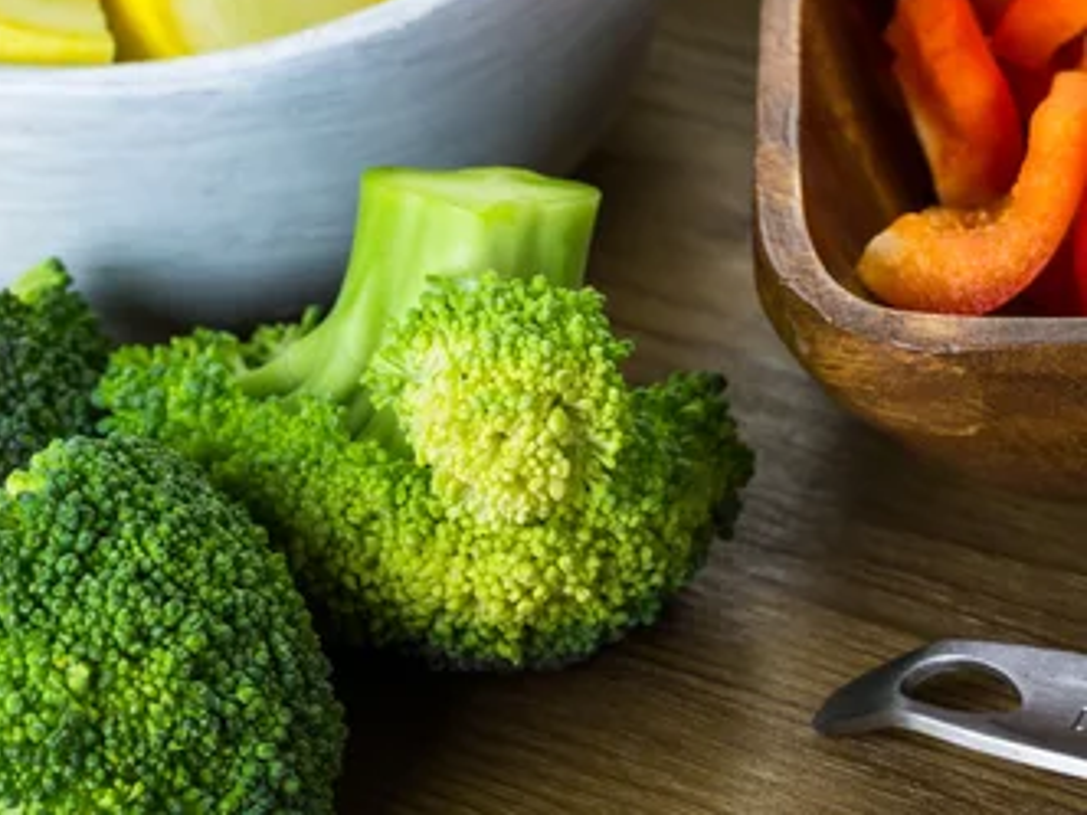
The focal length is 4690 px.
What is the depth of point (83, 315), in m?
0.63
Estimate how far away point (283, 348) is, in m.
0.62
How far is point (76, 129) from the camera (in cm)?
62.1
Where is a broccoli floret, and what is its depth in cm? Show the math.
Position in the image: (456, 433)
Edge pixels: (116, 355), (725, 525)
Size in the image = √((725 − 116)² + (525 − 355)²) = 632 px
Real size ≈ 8.0 cm
Depth = focal length × real size ÷ size in the image = 4690 × 8.0 ÷ 632 = 59.4 cm
